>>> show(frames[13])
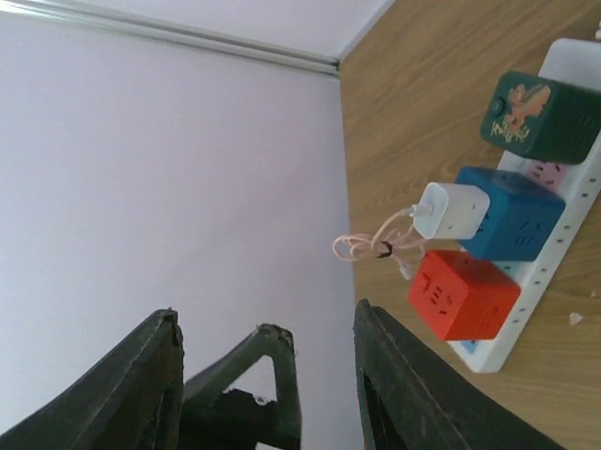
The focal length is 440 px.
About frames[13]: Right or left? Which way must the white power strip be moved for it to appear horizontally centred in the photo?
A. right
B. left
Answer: B
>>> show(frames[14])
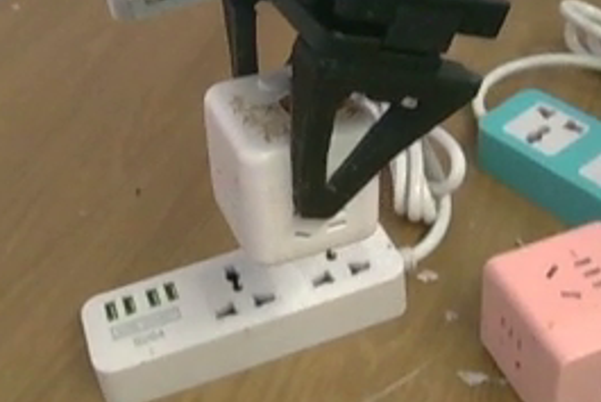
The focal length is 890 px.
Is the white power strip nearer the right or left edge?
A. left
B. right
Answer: A
